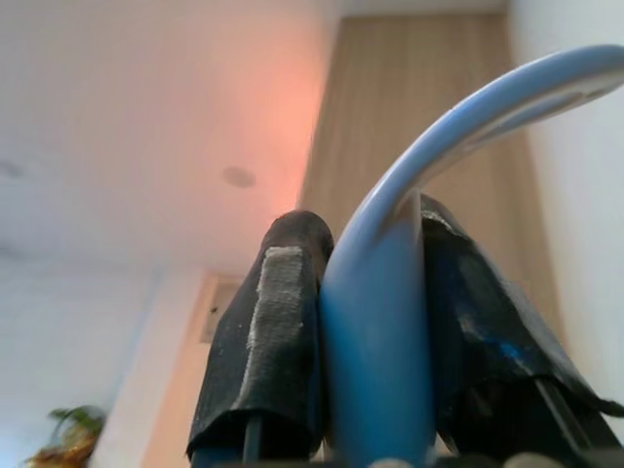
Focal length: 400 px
**depth from camera for point (334, 329)
(Unit: centimetres) Reply in plain English.**
The camera is 6.4 cm from point (334, 329).

**the depth at point (543, 228) in centimetres? Reply in plain English.**
82.2 cm.

**How far does the camera sit from point (540, 81) in centimetres? Reply in plain English.**
Close to 5.9 cm.

**what is distance between point (398, 234) and point (543, 228)
(Unit: centimetres) Reply in plain English.**
Around 89.4 cm, point to point.

**is the camera less than 3 cm away from point (299, 300)
Write 1 for yes and 0 for no.**
0

**Let me know the depth of point (398, 234). (Unit: centimetres) Reply in plain English.**
Maybe 6.3 cm.

**Need depth of point (375, 299) from the camera. (Unit: centimetres) Reply in plain English.**
I'd say 6.3 cm.

**Quick check: how far is point (299, 300) from point (540, 81) in centimetres? Reply in plain English.**
My estimate is 5.0 cm.

